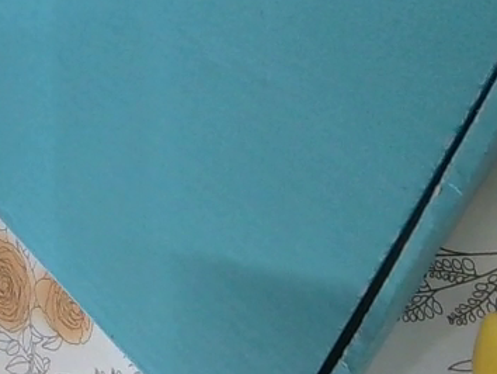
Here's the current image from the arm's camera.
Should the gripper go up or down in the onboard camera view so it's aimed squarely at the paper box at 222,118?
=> Up
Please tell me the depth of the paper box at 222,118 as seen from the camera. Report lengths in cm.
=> Approximately 12.4 centimeters
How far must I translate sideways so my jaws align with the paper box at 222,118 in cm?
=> 0.5 centimeters right
